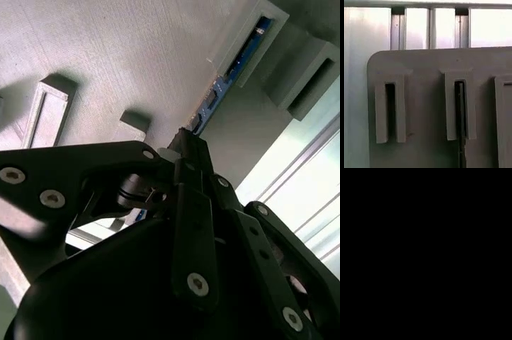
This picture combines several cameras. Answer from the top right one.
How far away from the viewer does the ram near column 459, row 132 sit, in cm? 16.6 centimetres.
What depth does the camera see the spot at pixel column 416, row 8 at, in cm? 18.9 centimetres.
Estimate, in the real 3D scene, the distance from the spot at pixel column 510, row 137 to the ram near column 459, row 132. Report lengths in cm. 3.0 centimetres.
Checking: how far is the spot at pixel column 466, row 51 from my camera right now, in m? 0.181 metres.
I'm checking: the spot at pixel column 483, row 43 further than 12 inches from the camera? Nope.
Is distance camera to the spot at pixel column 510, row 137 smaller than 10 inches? Yep.
